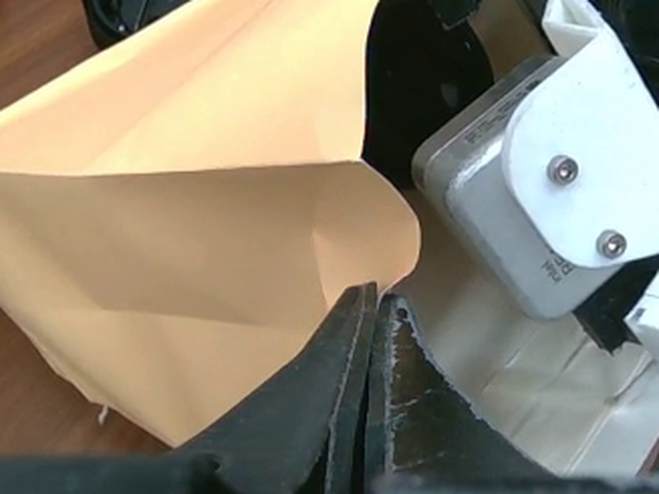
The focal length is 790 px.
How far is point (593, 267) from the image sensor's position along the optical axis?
0.15m

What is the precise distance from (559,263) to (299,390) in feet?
0.24

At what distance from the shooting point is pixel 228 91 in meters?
0.15

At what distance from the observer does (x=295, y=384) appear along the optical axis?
0.10 m

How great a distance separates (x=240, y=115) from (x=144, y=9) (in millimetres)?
344

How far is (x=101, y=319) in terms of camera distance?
0.738 ft

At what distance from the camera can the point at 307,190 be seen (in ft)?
0.48

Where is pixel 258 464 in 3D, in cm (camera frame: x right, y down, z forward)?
(-0.6, 2.0, 7.5)

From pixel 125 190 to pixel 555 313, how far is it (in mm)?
93

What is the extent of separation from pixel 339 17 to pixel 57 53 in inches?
15.18

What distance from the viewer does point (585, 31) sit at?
0.15m

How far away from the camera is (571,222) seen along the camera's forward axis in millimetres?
146

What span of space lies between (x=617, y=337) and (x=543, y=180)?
0.144ft

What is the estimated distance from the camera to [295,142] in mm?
139

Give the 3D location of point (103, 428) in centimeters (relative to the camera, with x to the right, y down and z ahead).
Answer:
(-10.1, 8.1, 37.9)

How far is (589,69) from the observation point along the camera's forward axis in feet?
0.46

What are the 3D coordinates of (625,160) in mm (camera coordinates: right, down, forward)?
(57, -17, 145)
